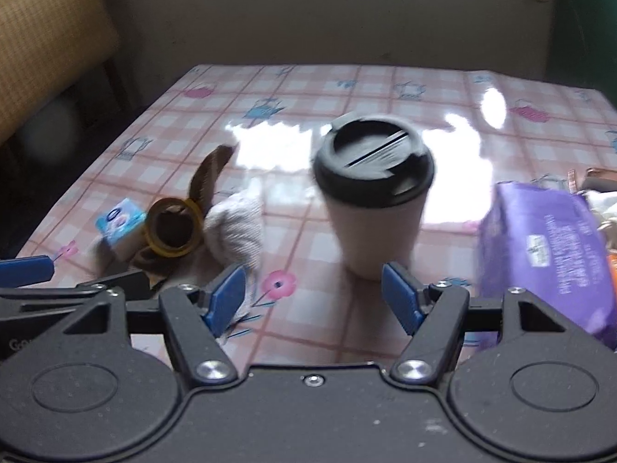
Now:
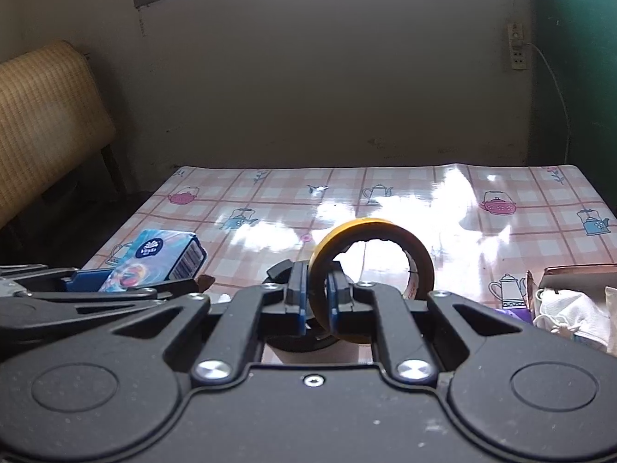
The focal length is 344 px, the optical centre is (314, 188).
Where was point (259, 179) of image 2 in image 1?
[282, 73]
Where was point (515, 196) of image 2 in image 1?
[546, 107]
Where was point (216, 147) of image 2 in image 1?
[225, 57]
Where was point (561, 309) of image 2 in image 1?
[609, 206]
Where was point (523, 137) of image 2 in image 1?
[539, 68]
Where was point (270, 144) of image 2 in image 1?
[282, 54]
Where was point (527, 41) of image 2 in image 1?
out of view
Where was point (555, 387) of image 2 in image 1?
on the gripper
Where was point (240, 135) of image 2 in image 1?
[251, 44]
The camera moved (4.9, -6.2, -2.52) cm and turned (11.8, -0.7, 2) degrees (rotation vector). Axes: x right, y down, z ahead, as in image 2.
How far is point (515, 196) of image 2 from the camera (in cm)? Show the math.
In image 1: (546, 107)
Lens distortion: too large to triangulate
Depth ~ 49.2 cm
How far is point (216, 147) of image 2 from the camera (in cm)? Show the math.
In image 1: (225, 57)
Lens distortion: too large to triangulate
Depth ~ 127.1 cm
